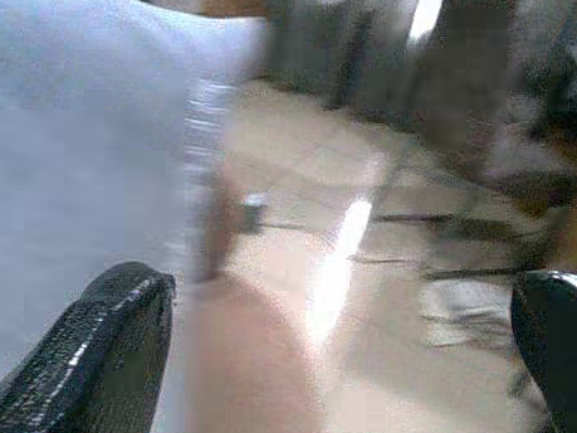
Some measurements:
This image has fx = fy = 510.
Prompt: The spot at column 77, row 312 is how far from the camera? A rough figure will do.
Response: about 74 mm

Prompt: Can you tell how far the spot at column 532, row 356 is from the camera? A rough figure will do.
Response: about 95 mm

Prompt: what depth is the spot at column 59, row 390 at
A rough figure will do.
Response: about 60 mm

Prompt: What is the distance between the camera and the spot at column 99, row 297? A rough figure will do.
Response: about 79 mm

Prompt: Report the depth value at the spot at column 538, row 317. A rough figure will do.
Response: about 93 mm

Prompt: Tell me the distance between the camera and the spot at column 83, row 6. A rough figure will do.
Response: about 263 mm

